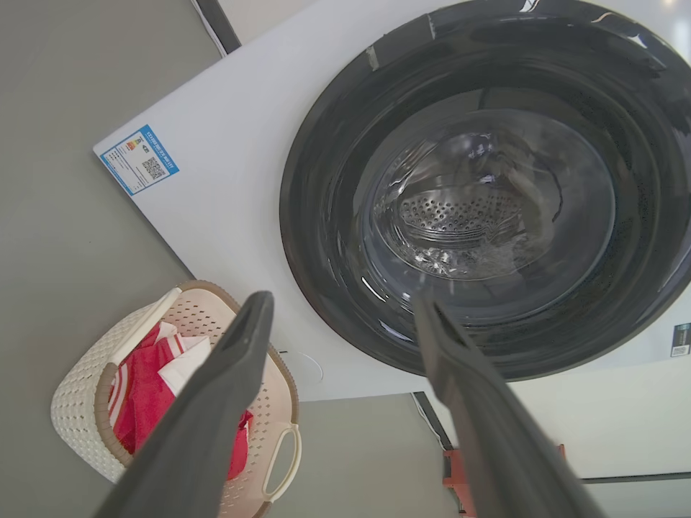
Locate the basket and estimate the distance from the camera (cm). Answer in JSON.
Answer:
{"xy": [71, 403], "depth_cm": 35.4}

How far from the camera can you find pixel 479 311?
0.55m

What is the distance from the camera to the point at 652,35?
1.059 feet

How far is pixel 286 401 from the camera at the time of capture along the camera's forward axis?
57.7 centimetres

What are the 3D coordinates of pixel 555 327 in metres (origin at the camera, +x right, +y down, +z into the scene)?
(0.305, 0.100, 0.498)

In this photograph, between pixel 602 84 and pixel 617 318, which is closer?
pixel 602 84

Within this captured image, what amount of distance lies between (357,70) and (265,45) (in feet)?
0.38

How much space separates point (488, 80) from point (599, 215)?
8.29 inches

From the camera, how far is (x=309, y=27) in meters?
0.39

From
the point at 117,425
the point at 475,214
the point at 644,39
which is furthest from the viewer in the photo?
the point at 475,214

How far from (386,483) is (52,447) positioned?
1097 millimetres

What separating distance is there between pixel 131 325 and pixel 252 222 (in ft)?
0.69

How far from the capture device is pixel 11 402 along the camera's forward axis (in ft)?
1.20

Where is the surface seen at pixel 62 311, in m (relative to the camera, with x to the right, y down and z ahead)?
(-0.365, 0.068, 0.440)

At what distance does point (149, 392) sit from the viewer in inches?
16.53

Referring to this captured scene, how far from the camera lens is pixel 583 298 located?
46.6 centimetres

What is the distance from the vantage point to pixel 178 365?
17.92 inches
